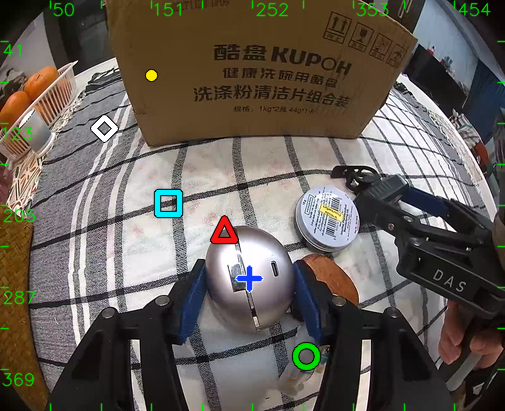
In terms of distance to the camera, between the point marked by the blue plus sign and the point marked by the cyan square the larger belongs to the point marked by the cyan square.
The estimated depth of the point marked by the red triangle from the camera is 5 inches.
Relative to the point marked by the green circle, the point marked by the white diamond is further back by 3 inches.
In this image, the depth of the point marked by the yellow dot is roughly 4 inches.
